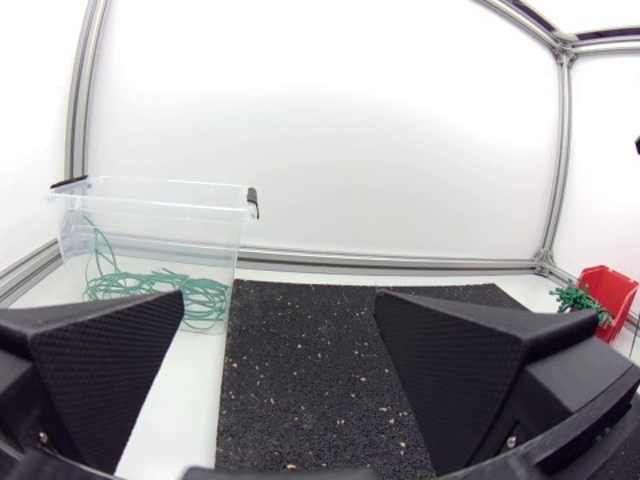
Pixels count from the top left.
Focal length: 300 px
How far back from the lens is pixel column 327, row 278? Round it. 62 centimeters
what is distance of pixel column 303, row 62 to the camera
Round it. 54 centimeters
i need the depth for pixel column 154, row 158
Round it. 53 centimeters
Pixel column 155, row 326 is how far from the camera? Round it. 7 centimeters
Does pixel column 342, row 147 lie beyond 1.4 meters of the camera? Nope
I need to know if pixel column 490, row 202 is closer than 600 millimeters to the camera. Nope
